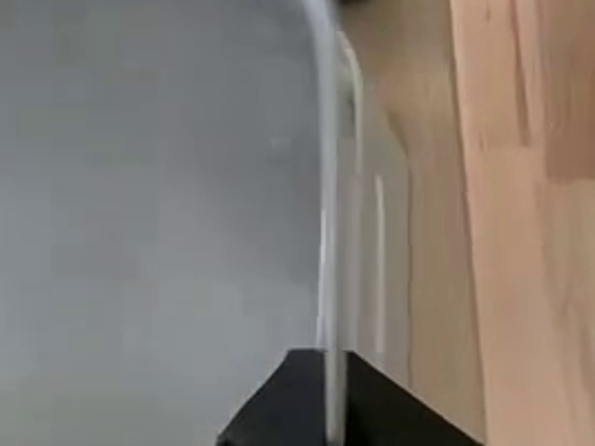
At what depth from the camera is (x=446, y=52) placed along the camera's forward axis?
0.809ft

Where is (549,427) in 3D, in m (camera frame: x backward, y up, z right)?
(-0.358, -0.102, 0.125)

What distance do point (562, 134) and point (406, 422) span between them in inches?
12.74

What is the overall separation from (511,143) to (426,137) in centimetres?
15.4

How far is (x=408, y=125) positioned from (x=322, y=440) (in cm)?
18.2

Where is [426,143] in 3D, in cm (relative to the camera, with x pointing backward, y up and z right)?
(-24.2, 2.6, 4.2)

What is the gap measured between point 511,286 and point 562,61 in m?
0.117

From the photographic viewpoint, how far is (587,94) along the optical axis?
0.370 metres

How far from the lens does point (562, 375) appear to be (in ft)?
1.176

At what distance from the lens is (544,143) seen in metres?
0.374

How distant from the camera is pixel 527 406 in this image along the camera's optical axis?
36.3 cm

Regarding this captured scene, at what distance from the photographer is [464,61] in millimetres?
394

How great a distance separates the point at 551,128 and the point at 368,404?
321mm

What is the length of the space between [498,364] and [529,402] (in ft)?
0.078

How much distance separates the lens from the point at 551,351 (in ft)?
1.188

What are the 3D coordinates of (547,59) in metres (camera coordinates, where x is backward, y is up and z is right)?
(-0.379, 0.084, 0.127)

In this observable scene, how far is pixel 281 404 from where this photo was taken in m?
0.083

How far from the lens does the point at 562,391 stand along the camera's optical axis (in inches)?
14.08
